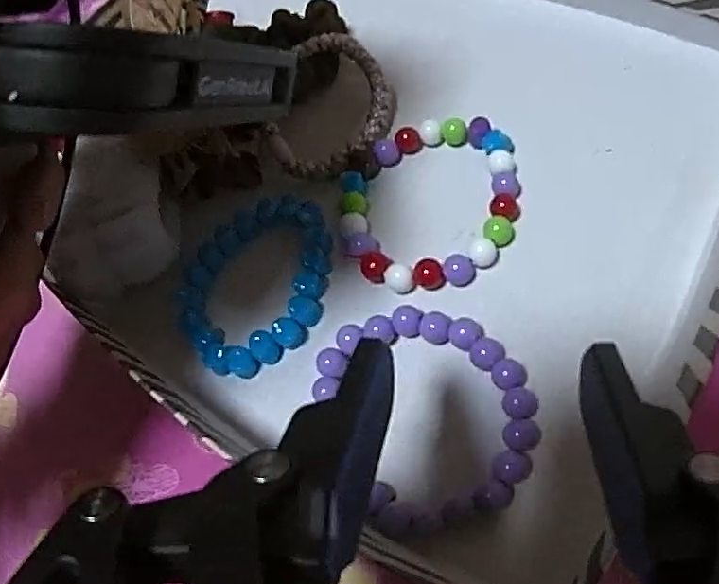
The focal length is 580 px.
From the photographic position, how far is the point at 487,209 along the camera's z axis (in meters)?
0.191

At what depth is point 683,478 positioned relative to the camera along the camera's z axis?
0.074 metres

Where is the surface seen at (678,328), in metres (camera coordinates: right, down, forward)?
(0.093, 0.013, 0.152)

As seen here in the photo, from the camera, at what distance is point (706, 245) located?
16.1 cm

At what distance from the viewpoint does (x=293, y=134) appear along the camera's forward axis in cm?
23.3

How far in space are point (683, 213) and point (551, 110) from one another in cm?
6.5

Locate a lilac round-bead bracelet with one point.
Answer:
[449,413]

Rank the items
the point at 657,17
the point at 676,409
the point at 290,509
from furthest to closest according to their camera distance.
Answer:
the point at 657,17, the point at 676,409, the point at 290,509

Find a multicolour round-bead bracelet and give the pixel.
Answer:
(434, 205)

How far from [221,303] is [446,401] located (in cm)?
8.8

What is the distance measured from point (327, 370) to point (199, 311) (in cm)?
5.6

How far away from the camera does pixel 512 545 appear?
5.66 inches

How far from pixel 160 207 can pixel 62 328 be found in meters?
0.081

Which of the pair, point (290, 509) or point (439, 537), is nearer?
point (290, 509)

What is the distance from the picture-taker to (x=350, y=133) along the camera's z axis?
223 millimetres

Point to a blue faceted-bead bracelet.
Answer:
[254, 285]

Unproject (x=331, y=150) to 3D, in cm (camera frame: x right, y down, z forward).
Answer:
(-1.2, -5.4, 22.2)

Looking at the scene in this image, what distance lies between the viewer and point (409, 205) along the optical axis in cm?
20.1

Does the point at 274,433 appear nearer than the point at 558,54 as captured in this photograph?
Yes

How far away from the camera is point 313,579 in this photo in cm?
7.6
